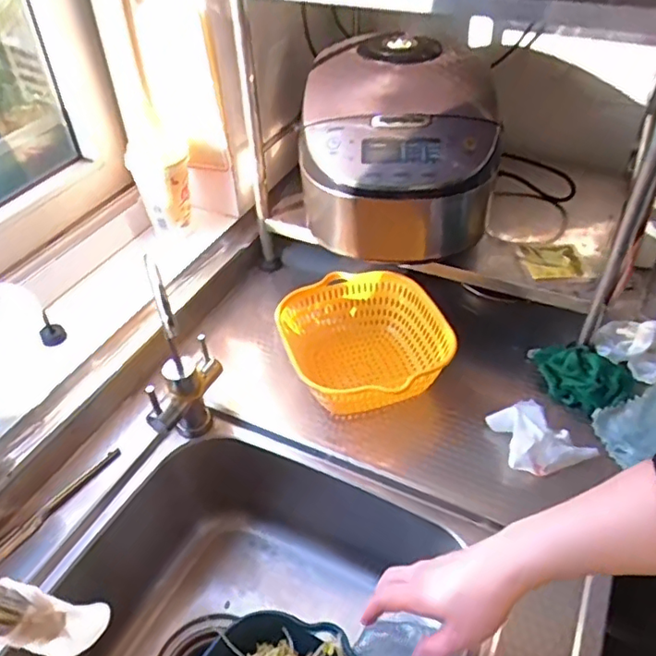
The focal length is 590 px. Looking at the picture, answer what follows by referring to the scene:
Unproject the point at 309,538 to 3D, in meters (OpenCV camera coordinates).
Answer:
(-0.025, 0.280, 0.779)

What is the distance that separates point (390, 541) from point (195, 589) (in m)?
0.268

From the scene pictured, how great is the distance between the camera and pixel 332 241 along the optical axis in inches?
29.92

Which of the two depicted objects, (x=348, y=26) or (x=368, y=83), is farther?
(x=348, y=26)

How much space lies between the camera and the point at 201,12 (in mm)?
732

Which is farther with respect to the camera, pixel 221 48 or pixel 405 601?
pixel 221 48

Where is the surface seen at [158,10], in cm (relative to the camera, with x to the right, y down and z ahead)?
(-21.6, -40.5, 75.2)

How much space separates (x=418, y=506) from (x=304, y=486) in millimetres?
145

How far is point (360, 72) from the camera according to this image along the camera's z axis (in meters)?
0.739

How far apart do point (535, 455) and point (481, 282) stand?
258mm

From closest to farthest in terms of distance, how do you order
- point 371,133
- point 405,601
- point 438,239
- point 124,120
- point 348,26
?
point 405,601 → point 371,133 → point 438,239 → point 124,120 → point 348,26

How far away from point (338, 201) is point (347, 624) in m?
0.527

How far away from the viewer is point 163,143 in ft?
2.870

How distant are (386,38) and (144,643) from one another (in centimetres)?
84.4

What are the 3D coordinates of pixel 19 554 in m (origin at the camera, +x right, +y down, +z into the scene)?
(-0.328, 0.242, 0.624)

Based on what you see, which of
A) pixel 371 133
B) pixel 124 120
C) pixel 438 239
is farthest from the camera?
pixel 124 120

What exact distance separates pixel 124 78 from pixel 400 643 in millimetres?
820

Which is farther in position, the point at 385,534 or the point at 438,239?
the point at 438,239

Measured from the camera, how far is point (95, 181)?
88.1 centimetres

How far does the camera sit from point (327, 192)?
0.708 meters

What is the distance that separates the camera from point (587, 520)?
401mm

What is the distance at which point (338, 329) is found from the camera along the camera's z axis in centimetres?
82.5

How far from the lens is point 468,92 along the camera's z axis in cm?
78.1
